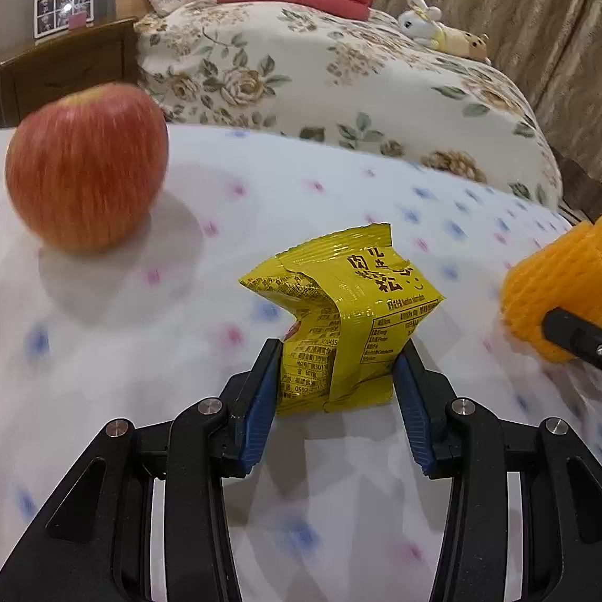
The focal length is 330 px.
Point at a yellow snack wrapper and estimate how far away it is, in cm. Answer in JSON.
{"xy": [358, 301], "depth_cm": 9.5}
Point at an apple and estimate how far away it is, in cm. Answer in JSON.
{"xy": [87, 161], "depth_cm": 9.5}
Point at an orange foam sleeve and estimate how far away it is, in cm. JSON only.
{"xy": [586, 273], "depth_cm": 12.2}
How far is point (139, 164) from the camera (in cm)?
11.8
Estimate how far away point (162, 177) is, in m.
0.142
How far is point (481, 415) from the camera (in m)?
0.071
